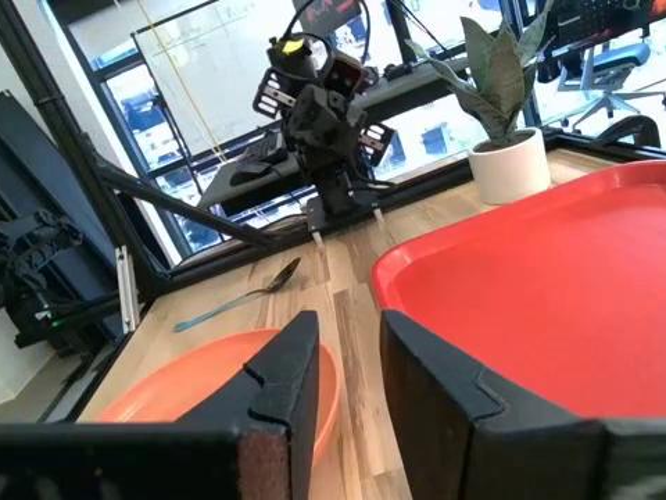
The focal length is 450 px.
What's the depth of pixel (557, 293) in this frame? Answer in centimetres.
Its depth is about 40.2 cm.
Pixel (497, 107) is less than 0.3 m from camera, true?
Nope
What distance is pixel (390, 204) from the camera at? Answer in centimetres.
Roughly 75.7 cm.
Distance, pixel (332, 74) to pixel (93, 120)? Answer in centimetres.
That's roughly 321.1 cm.
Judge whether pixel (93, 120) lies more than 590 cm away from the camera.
Nope
